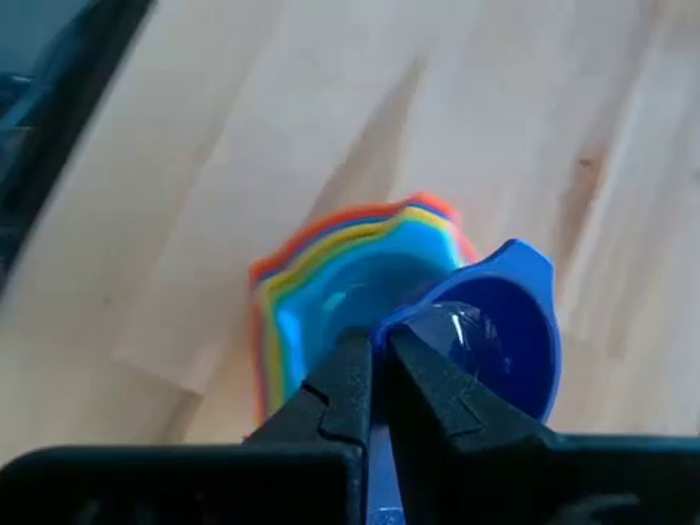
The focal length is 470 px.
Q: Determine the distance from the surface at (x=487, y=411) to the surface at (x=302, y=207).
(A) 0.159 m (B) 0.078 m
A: A
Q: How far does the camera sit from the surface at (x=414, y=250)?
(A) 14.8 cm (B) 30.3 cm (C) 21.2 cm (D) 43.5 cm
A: A
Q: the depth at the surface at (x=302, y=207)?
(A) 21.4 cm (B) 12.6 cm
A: A
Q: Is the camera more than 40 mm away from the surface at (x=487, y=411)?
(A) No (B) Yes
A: B
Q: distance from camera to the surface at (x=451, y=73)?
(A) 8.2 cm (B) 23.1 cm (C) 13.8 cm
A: B
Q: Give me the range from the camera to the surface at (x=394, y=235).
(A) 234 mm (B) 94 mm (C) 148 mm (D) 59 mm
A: C
